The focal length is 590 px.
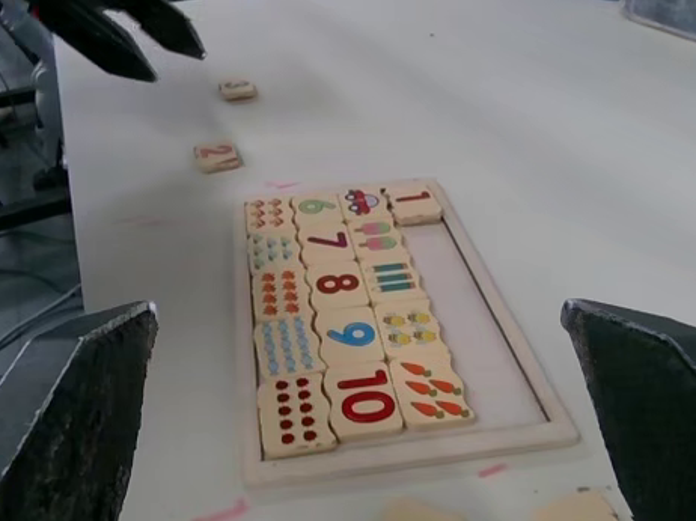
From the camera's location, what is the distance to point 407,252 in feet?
1.042

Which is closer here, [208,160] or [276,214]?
[276,214]

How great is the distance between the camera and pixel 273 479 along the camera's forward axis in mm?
212

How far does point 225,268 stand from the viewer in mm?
315

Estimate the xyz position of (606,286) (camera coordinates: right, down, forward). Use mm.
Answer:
(126, 13, 296)

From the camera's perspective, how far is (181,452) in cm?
22.3

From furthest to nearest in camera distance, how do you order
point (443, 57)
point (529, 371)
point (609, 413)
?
point (443, 57), point (529, 371), point (609, 413)

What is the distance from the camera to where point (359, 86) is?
0.506 m

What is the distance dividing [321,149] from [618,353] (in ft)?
1.144

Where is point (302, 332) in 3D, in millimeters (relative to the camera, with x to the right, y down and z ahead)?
(-22, 33, 268)

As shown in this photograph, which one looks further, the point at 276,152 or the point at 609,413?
the point at 276,152

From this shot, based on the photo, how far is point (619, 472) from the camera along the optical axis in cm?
8.8

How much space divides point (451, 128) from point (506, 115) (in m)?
0.048

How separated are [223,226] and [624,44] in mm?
444

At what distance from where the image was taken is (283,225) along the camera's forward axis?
0.336 m

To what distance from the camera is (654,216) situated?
343mm

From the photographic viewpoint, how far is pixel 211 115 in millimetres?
474

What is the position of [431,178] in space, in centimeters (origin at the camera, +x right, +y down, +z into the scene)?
(5.2, -5.2, 38.0)

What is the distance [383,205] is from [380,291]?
0.077 metres

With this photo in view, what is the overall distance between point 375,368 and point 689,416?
0.601 feet

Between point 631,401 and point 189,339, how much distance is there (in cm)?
22.2

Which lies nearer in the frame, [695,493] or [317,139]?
[695,493]

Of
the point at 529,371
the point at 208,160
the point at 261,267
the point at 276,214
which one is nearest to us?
the point at 529,371
